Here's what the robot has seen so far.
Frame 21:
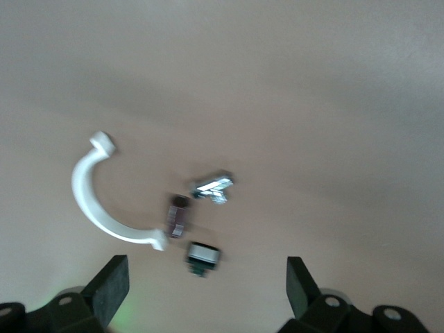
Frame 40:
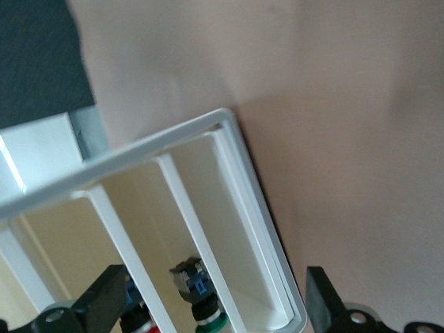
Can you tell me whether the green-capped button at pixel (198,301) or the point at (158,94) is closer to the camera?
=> the green-capped button at pixel (198,301)
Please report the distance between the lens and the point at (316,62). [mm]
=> about 233 mm
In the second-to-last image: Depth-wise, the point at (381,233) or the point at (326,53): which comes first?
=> the point at (326,53)
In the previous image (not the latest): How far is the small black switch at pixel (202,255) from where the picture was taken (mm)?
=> about 424 mm
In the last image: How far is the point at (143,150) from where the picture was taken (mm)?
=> about 268 mm
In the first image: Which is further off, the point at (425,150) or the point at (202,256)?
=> the point at (202,256)
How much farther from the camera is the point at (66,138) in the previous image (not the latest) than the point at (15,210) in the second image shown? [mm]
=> 166 mm
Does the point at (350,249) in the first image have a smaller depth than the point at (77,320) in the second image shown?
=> no
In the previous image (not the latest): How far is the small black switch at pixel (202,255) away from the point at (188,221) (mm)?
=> about 59 mm
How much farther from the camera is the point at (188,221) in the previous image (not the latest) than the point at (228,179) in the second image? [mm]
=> 75 mm
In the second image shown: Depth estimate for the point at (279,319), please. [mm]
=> about 374 mm
